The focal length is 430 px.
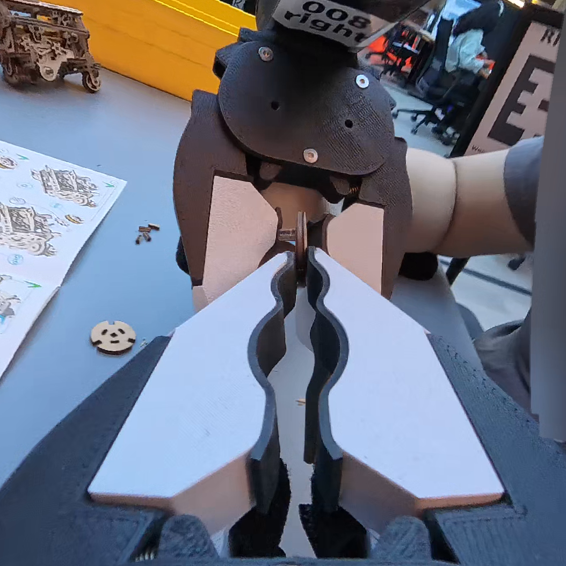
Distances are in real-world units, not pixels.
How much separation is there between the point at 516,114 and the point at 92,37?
716 millimetres

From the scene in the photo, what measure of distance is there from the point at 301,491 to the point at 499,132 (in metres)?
0.828

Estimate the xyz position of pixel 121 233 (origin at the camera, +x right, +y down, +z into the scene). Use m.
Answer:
(-0.122, -0.037, 0.340)

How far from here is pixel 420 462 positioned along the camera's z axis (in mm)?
67

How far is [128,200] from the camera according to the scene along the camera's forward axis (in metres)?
0.377

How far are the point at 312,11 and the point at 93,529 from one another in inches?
6.17

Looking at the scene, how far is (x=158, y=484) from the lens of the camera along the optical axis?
6.7 cm

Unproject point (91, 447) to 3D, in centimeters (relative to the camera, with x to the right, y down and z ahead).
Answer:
(-3.2, 2.8, 7.3)

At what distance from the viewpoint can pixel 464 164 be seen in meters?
0.406

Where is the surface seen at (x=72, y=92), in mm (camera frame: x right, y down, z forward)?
(-231, -212, 502)

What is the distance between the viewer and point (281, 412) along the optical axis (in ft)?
0.857

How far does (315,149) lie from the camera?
0.167 metres

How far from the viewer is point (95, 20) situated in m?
0.553

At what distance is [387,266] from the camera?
6.75 inches

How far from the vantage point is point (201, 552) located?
0.057 meters
